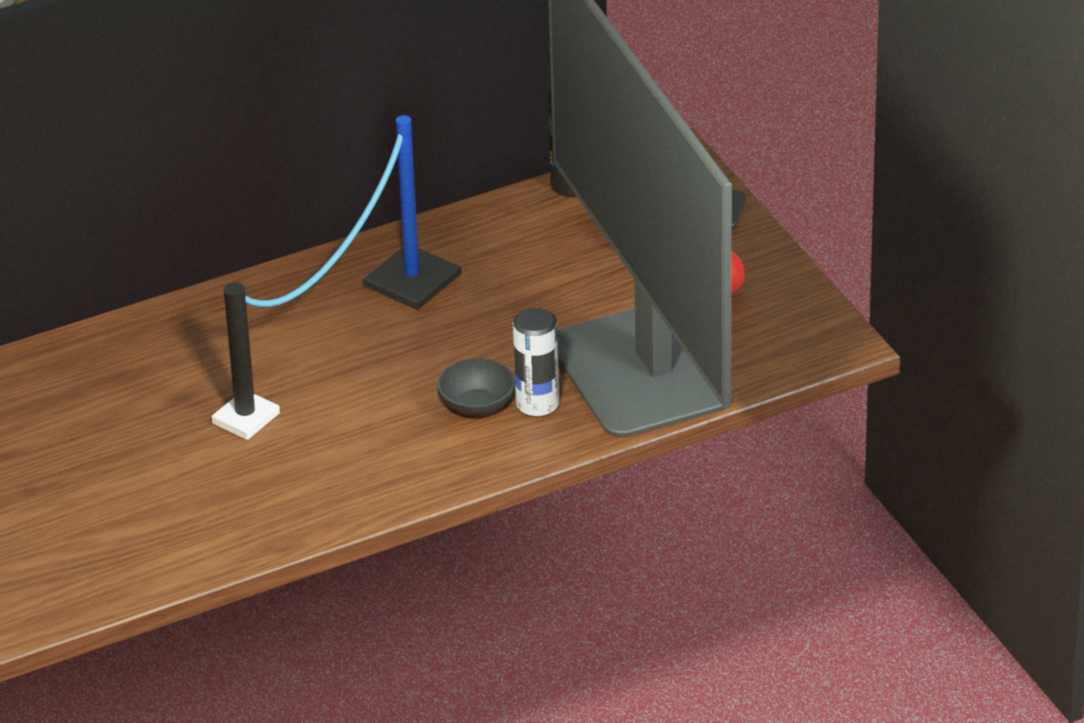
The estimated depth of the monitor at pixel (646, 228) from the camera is 16.8 feet.
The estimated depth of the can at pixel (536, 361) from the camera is 17.0 feet.
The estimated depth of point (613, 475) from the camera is 20.7 feet.
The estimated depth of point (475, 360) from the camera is 17.3 feet.
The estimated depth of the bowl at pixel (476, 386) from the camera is 17.3 feet.
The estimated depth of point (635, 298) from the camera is 17.2 feet.
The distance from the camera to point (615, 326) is 17.6 feet.
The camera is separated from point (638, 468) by 20.7 feet.
